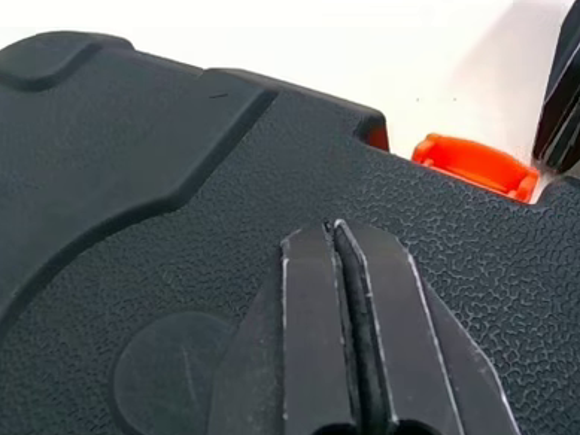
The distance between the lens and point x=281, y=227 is 4.5 inches.
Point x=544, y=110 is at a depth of 7.1 inches.
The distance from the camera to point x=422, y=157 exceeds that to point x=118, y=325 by 1.9 inches.
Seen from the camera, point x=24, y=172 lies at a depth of 5.5 inches.
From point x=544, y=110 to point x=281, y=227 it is 4.3 inches.
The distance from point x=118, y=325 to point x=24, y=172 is 2.1 inches.
